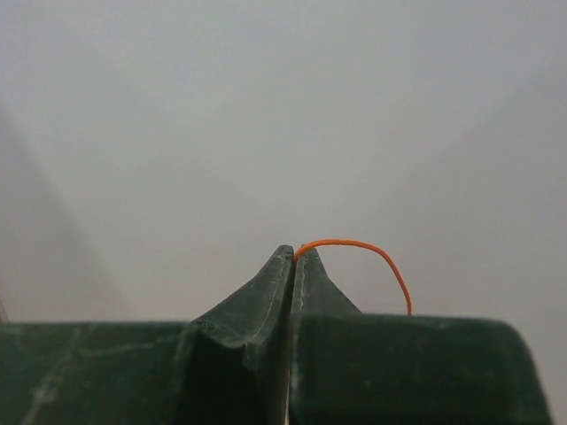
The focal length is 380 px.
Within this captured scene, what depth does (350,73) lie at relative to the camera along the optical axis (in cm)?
32.2

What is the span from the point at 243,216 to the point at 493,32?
0.960ft

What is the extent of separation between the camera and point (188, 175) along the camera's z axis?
0.449m

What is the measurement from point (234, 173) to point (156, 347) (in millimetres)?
390

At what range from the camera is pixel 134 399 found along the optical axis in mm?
31

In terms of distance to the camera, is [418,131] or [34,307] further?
[34,307]

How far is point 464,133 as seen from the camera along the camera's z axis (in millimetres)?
295

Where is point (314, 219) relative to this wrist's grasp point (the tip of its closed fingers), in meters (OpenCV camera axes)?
(0.028, -0.010, 0.239)

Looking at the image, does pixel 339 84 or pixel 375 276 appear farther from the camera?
pixel 375 276

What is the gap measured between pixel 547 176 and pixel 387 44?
6.36 inches

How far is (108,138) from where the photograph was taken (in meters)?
0.492

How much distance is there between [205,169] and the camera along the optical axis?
0.435 m

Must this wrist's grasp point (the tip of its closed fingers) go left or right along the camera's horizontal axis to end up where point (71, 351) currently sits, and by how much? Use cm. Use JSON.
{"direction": "left", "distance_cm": 2.2}

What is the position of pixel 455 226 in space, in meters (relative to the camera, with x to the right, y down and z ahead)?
(0.150, 0.012, 0.322)

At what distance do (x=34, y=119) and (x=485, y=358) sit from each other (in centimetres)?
64.7

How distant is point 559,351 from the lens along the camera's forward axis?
1.035ft

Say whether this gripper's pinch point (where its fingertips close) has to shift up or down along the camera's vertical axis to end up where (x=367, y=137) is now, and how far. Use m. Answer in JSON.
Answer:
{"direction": "up", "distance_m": 0.084}

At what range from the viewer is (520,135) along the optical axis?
0.276 metres

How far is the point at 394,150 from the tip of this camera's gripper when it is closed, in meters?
0.212

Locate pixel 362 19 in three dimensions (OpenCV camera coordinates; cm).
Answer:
(6.5, -15.8, 30.3)

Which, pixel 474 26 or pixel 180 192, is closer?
pixel 474 26

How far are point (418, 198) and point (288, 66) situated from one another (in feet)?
0.551

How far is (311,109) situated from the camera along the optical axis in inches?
13.79

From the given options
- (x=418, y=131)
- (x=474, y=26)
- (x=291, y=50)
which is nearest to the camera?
(x=474, y=26)

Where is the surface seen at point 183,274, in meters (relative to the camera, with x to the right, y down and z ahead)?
(-0.131, 0.082, 0.515)

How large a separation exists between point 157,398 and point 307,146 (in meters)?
0.343

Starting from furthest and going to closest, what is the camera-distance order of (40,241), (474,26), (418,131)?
(40,241) > (418,131) > (474,26)
